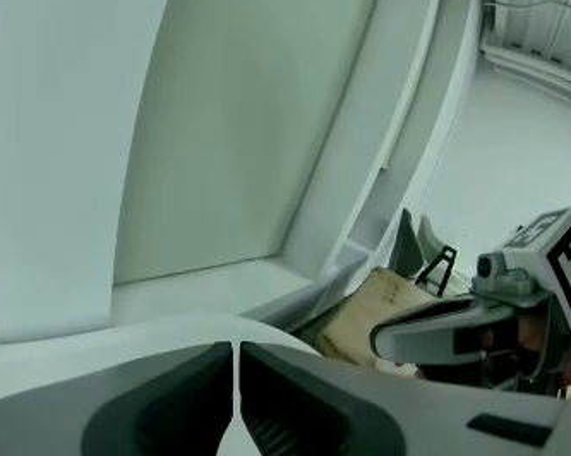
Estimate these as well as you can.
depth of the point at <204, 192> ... 677 millimeters
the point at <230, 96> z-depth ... 582 millimeters
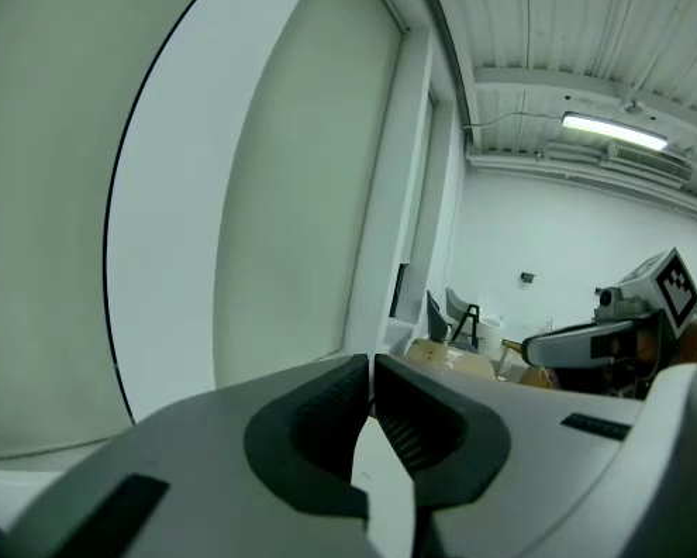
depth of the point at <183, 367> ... 407 millimeters
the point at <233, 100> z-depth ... 321 millimeters
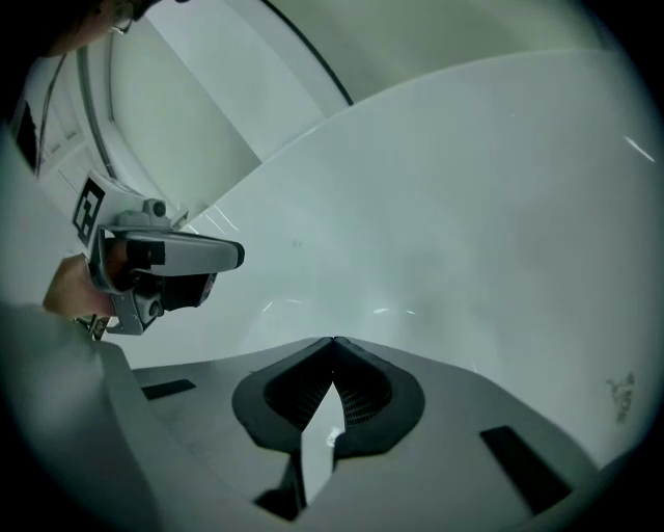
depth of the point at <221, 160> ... 578 millimeters
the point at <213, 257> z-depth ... 115 millimeters
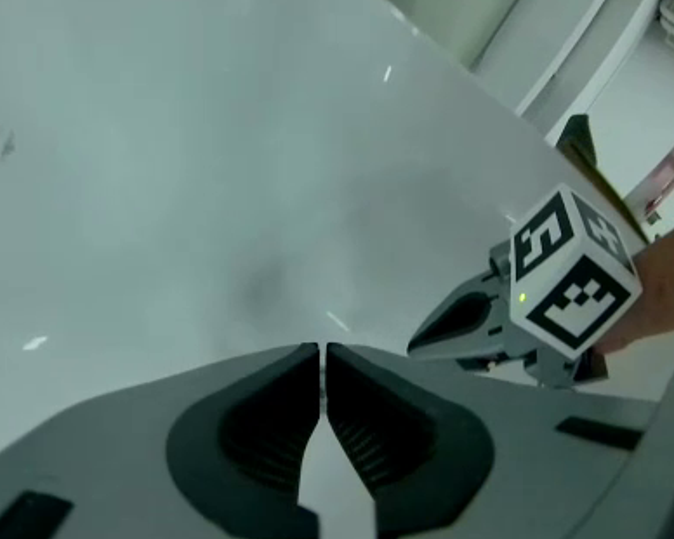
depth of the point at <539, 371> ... 183 millimeters
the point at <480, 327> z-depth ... 206 millimeters
